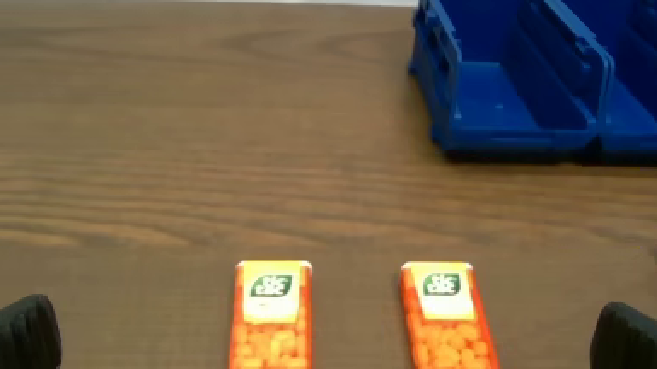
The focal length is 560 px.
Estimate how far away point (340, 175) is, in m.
0.367
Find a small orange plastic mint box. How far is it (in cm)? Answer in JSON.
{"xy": [270, 323], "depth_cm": 25.6}
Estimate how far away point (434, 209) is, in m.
0.344
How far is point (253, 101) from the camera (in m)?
0.435
